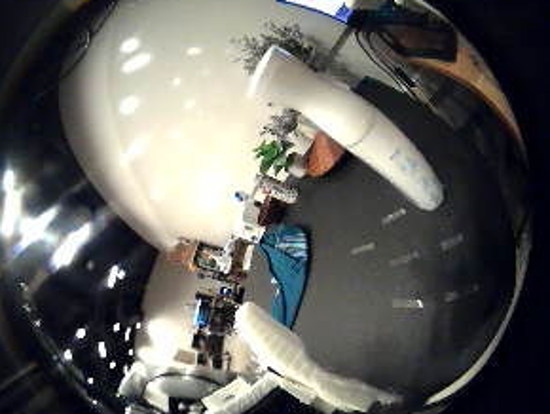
### Ranking the point at column 323, row 171 and the point at column 298, row 331 by distance from the camera, which comes out farther?
The point at column 323, row 171.

### What's the distance to the point at column 395, row 238 from the camera position? No need to be exact.
18 cm.

### Less than 20 cm from the camera: is that where the point at column 338, row 179 is?
No.

### How far away from the viewer does the point at column 330, row 323 sit? No need to be exact.
22 cm.

